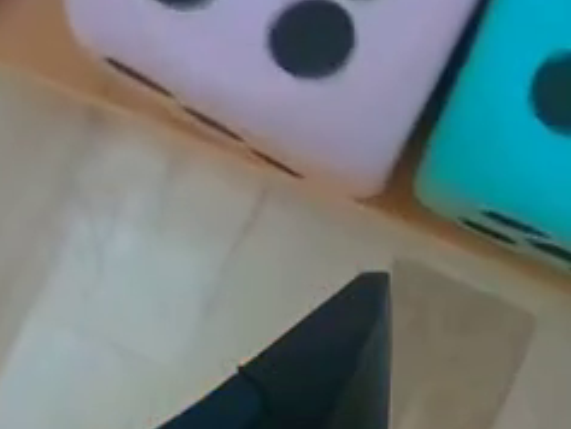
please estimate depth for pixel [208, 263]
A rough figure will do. Maybe 23cm.
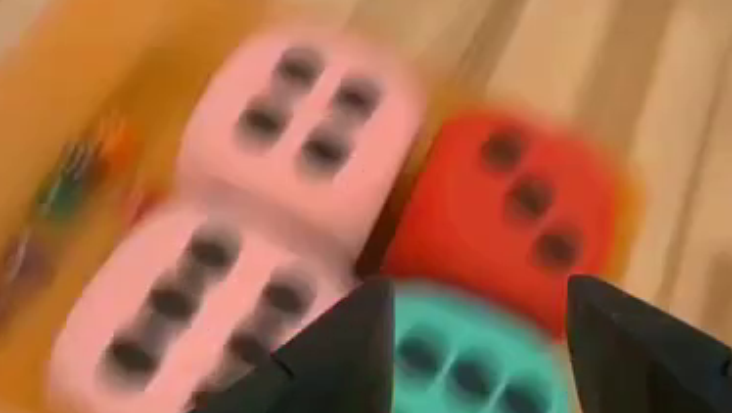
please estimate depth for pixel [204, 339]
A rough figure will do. Maybe 20cm.
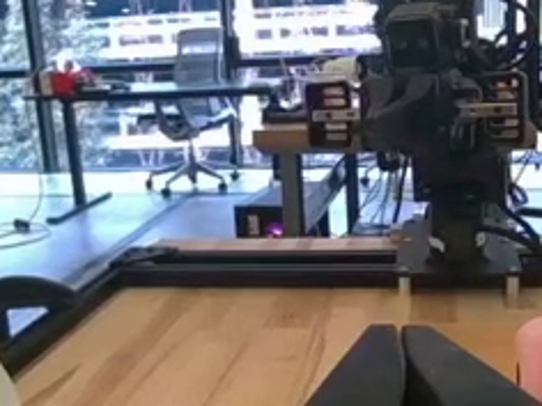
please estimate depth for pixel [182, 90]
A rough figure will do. Maybe 456cm.
